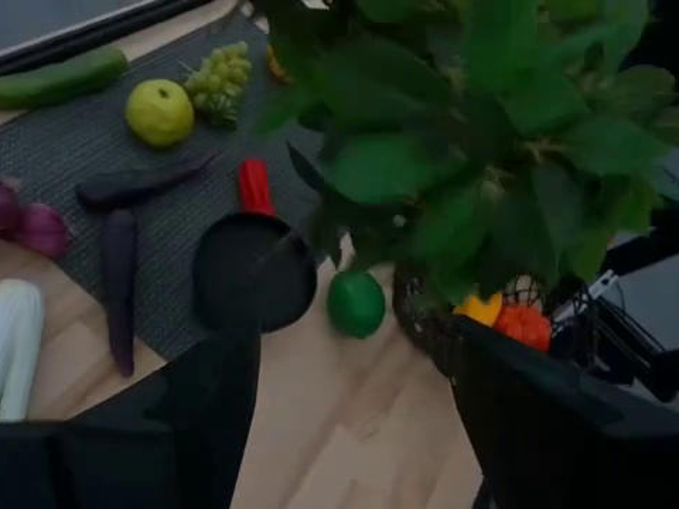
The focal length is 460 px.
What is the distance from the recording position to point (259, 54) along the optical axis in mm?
696

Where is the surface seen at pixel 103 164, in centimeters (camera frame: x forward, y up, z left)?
(49.9, 10.1, 26.5)

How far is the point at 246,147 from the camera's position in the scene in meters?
0.607

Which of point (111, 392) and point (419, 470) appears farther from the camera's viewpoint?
point (419, 470)

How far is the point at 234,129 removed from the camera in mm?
610

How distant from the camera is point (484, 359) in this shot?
0.287 feet

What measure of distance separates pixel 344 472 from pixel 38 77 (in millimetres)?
540

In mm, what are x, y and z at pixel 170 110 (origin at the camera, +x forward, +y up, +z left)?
(507, 162, 191)

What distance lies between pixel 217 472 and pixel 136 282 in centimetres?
43.2

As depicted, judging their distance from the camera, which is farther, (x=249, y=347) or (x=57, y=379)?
(x=57, y=379)

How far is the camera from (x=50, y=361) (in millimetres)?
395

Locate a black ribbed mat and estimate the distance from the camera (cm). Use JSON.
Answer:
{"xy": [45, 156], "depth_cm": 47.0}

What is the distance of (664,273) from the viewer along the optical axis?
2.801 m

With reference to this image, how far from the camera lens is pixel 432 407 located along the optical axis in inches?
22.92

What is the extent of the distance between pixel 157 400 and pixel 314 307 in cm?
49.6

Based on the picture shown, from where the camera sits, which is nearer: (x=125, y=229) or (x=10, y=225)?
(x=10, y=225)

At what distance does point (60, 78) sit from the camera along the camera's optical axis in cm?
48.7

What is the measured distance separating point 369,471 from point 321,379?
0.112 metres
